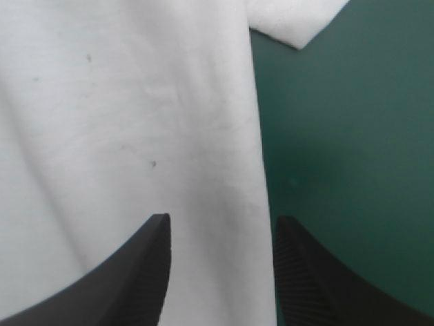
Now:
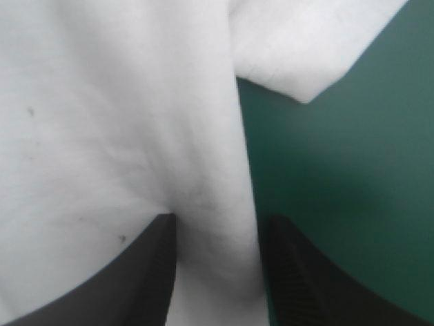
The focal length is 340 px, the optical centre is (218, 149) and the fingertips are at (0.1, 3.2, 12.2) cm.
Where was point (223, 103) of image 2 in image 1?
[239, 40]
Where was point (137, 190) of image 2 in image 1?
[167, 123]
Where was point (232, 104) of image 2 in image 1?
[245, 43]
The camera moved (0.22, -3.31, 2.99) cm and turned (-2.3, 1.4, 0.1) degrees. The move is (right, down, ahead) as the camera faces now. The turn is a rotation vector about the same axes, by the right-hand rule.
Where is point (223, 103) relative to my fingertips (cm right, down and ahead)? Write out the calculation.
In image 1: (239, 40)
Lens distortion: small
Corrected for the turn = (239, 40) rotated by (2.3, -1.4, -0.1) degrees = (231, 25)
Disparity in y = 25 - 103 = -78 px
Pixels from centre = 25 - 149 = -124 px
Depth = (focal length * move down - pixels from centre * move ahead) / disparity = (340 * (-3.31) - (-124) * 2.99) / (-78) = (-1125.4 - (-370.76)) / (-78) = -754.64 / (-78) = 9.7 cm
Right of the camera = (x - centre x) * depth / focal length = (223 - 218) * 9.7 / 340 = 0.1 cm
Down from the camera = (y - centre y) * depth / focal length = (103 - 149) * 9.7 / 340 = -1.3 cm
From the fingertips = (right, down, depth) - fingertips = (0.1, -1.3, 9.7) - (0.1, 3.2, 12.2) = (0.0, -4.5, -2.5) cm
Would the fingertips close on that exact spot? no
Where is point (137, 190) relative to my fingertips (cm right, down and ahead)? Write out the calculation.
In image 1: (167, 123)
Lens distortion: small
Corrected for the turn = (167, 123) rotated by (2.3, -1.4, -0.1) degrees = (158, 109)
Disparity in y = 109 - 190 = -81 px
Pixels from centre = 109 - 149 = -40 px
Depth = (focal length * move down - pixels from centre * move ahead) / disparity = (340 * (-3.31) - (-40) * 2.99) / (-81) = (-1125.4 - (-119.6)) / (-81) = -1005.8 / (-81) = 12.4 cm
Right of the camera = (x - centre x) * depth / focal length = (137 - 218) * 12.4 / 340 = -3.0 cm
Down from the camera = (y - centre y) * depth / focal length = (190 - 149) * 12.4 / 340 = 1.5 cm
From the fingertips = (right, down, depth) - fingertips = (-3.0, 1.5, 12.4) - (0.1, 3.2, 12.2) = (-3.1, -1.7, 0.2) cm
Would the fingertips close on that exact spot? maybe
